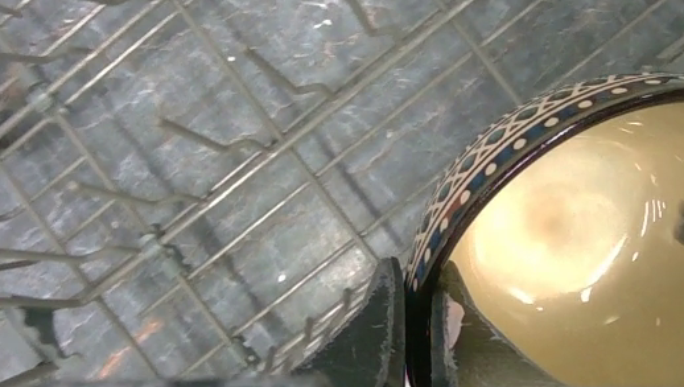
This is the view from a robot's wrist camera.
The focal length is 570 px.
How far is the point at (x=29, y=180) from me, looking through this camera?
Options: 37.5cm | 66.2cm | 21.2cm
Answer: 37.5cm
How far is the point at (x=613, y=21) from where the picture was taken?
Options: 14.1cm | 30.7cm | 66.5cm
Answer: 30.7cm
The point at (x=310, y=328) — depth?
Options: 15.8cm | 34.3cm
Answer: 34.3cm
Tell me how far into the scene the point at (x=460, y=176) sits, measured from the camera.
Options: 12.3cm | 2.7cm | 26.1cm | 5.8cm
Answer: 12.3cm
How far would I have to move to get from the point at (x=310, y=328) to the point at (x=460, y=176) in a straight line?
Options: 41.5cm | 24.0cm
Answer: 24.0cm
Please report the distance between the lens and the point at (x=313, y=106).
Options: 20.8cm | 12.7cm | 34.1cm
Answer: 34.1cm
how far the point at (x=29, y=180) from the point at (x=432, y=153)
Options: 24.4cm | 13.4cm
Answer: 24.4cm
